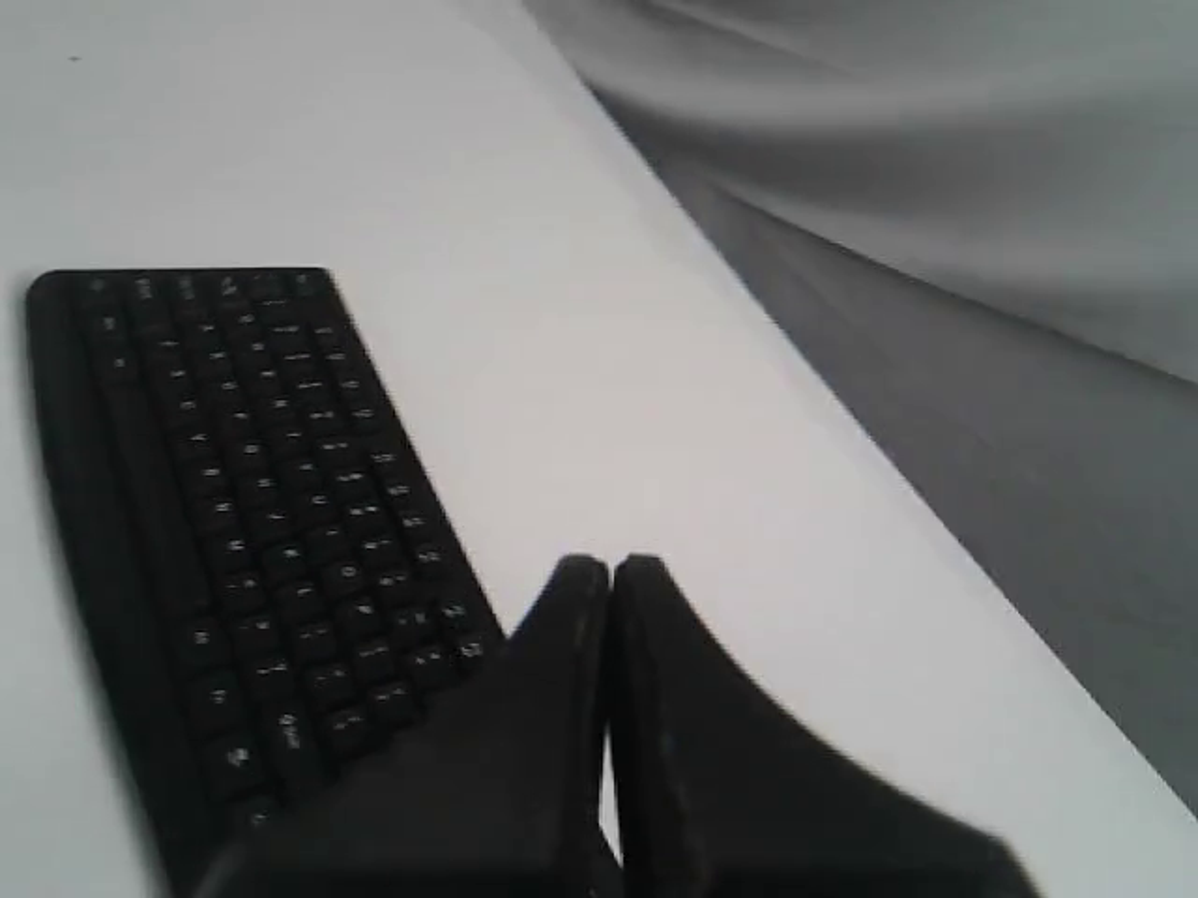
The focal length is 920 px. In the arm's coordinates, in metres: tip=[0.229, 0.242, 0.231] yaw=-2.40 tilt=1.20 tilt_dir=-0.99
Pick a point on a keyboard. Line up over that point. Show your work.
Keyboard: pixel (242, 487)
Going straight down, the gripper lands: below the image
Error right in the image: about -0.062 m
Error up in the image: about 0.198 m
Image right, in the arm's axes = (cos(yaw), sin(yaw)) = (cos(-2.40), sin(-2.40)) = (-0.737, -0.675)
Image up, in the arm's axes = (-sin(yaw), cos(yaw)) = (0.675, -0.737)
Move = error right * image right + error up * image up = -0.062 * (-0.737, -0.675) + 0.198 * (0.675, -0.737) = (0.179, -0.104) m
Target = tip + move = (0.229, 0.242) + (0.179, -0.104) = (0.408, 0.138) m
Distance to move = sqrt(0.179^2 + (-0.104)^2) = 0.207 m
Lined up before moving (within 0.02 m)? 0.207 >= 0.02, so no
